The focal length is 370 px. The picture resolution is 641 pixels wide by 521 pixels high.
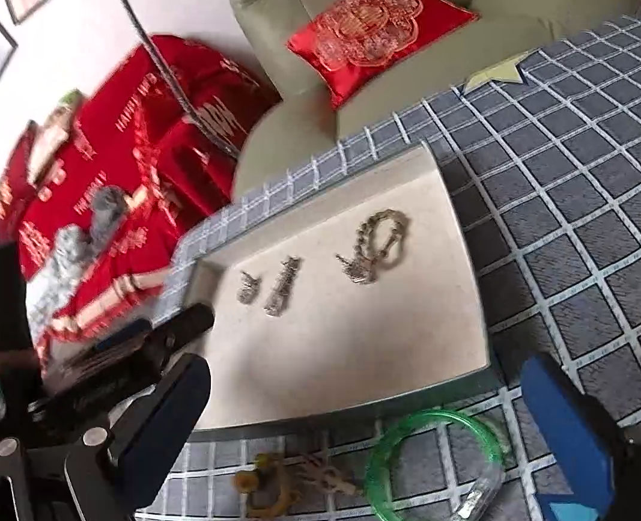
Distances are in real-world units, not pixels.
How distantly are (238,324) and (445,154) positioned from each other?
0.831 ft

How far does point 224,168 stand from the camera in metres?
0.907

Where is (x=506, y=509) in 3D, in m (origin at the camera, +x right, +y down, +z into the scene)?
(0.087, 0.125, 0.135)

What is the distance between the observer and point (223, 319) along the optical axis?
36.9cm

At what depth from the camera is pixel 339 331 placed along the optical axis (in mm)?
268

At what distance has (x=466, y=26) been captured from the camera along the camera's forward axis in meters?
0.657

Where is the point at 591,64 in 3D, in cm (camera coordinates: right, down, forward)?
(27.5, -20.6, 26.6)

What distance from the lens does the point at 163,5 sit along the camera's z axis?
50.80 inches

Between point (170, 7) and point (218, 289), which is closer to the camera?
point (218, 289)

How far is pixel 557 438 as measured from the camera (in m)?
0.074

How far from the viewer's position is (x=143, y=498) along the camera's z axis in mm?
68

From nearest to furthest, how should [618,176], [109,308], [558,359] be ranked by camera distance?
[558,359] → [618,176] → [109,308]

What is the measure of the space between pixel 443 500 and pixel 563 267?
15.3cm

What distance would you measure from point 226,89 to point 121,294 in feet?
2.698

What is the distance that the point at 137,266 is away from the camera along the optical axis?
3.641ft

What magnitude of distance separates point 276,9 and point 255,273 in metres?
1.022

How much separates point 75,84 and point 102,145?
48.2 cm

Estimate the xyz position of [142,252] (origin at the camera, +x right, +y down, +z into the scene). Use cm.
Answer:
(-57.9, -2.2, 109.8)

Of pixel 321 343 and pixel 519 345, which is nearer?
pixel 519 345

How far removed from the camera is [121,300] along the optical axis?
1168mm

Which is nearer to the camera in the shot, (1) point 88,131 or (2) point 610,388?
(2) point 610,388

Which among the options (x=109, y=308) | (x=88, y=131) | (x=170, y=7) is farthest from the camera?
(x=88, y=131)

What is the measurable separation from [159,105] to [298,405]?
41.18 inches
